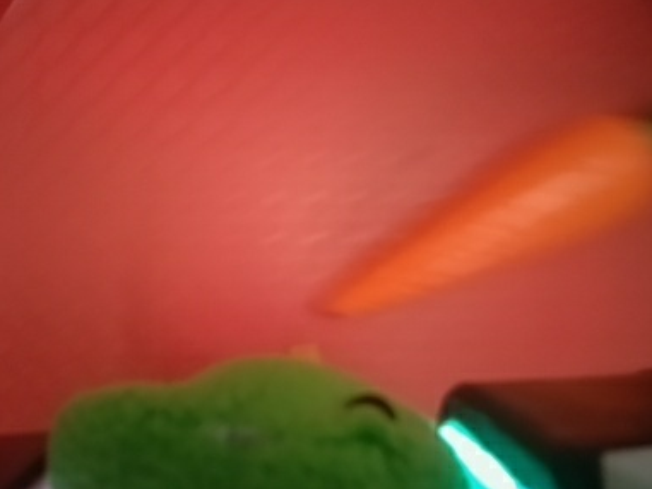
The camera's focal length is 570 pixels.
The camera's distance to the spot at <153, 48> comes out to 14.7 cm.
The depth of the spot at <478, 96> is 15.9 cm.
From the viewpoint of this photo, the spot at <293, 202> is 15.5 cm away.
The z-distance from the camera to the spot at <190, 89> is 15.0 cm.
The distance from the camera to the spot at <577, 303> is 16.5 cm.
